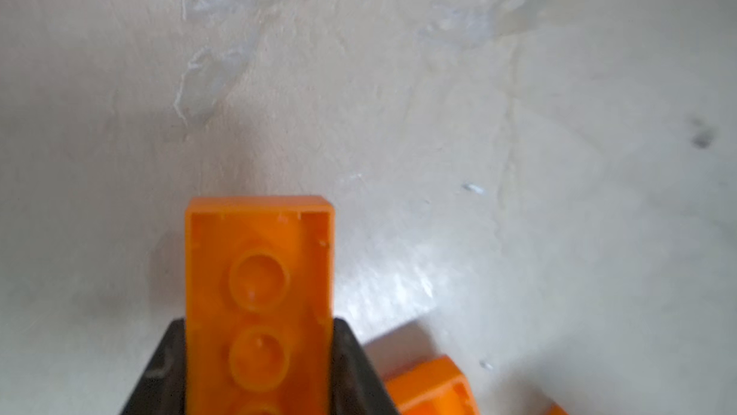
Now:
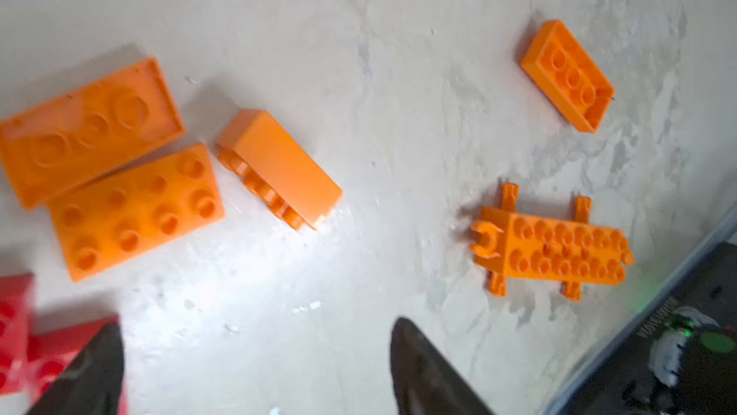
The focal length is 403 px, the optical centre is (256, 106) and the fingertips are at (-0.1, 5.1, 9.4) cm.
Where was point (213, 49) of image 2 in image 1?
[518, 321]
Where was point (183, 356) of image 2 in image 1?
out of view
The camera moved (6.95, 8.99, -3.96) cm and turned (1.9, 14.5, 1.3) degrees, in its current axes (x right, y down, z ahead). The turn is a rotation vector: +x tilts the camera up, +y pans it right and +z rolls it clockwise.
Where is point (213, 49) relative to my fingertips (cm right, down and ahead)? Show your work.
In image 1: (518, 321)
Lens distortion: small
Corrected for the turn = (518, 321) rotated by (-1.9, -14.5, -1.3) degrees = (398, 307)
Shift in y = 307 - 49 = 258 px
Pixels from centre = 307 - 106 = 201 px
Depth = (focal length * move down - pixels from centre * move ahead) / shift = (403 * 8.99 - 201 * (-3.96)) / 258 = (3622.97 - (-795.96)) / 258 = 4418.93 / 258 = 17.1 cm
Right of the camera = (x - centre x) * depth / focal length = (213 - 256) * 17.1 / 403 = -1.8 cm
Down from the camera = (y - centre y) * depth / focal length = (49 - 106) * 17.1 / 403 = -2.4 cm
From the fingertips = (right, down, depth) - fingertips = (-1.8, -2.4, 17.1) - (-0.1, 5.1, 9.4) = (-1.7, -7.5, 7.7) cm
Between the fingers? no
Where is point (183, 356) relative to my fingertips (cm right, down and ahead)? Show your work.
In image 1: out of view, so can't triangulate
Estimated depth: about 17.7 cm
Right of the camera: about -3.2 cm
Down from the camera: about 10.3 cm
From the fingertips = (right, down, depth) - fingertips = (-3.2, 10.3, 17.7) - (-0.1, 5.1, 9.4) = (-3.1, 5.2, 8.3) cm
Between the fingers? no
